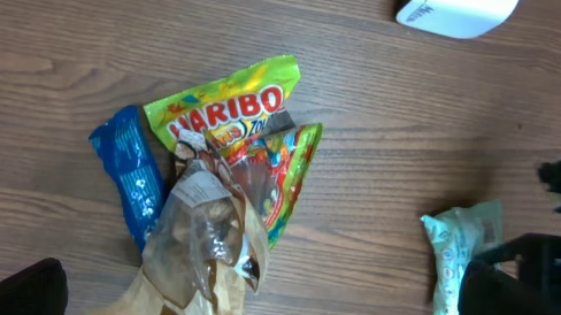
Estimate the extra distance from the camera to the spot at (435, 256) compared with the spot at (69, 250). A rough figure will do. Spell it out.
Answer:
six centimetres
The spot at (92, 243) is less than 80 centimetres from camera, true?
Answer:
yes
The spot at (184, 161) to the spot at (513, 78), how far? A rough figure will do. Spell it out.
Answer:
thirty-five centimetres
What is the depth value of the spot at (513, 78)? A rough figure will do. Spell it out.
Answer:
forty-one centimetres
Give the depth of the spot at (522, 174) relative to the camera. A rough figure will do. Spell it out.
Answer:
forty-two centimetres
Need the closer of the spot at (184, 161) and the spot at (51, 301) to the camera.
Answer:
the spot at (51, 301)
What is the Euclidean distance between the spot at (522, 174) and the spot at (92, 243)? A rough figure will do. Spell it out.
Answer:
forty-five centimetres
